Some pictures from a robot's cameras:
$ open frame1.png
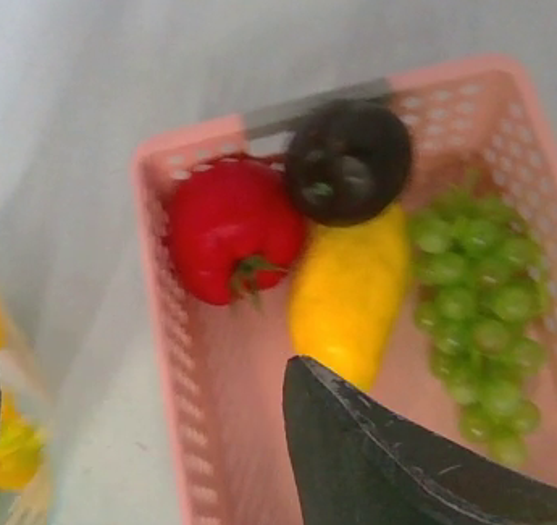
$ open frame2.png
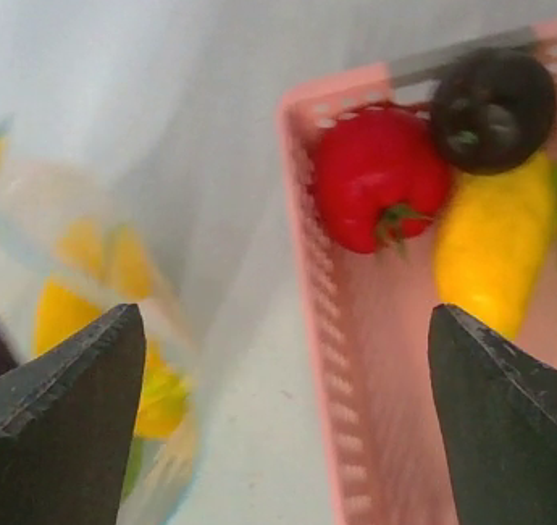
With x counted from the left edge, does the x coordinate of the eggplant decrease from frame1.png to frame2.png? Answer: no
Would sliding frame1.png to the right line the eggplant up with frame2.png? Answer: yes
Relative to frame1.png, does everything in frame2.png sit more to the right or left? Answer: right
